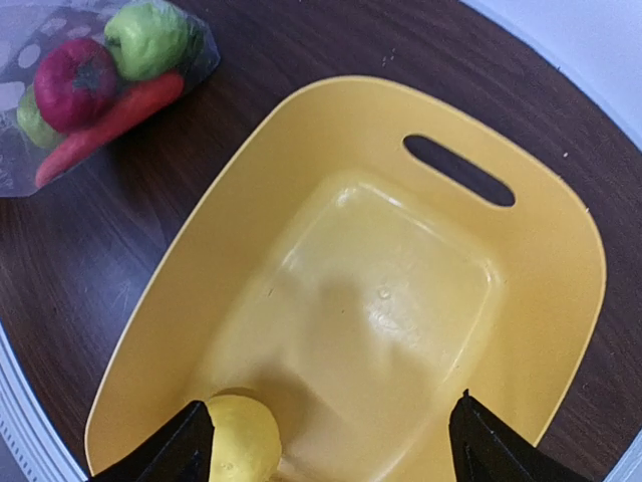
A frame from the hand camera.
You point straight at the orange carrot near (113, 114) after moving 0.182m to the left and 0.088m up.
The straight-line distance between the gripper tips and the yellow fruit near (243, 438) is 0.136m.
Depth-wise, along the approach, the orange carrot near (113, 114) lies in front of the fingers by 0.195m.
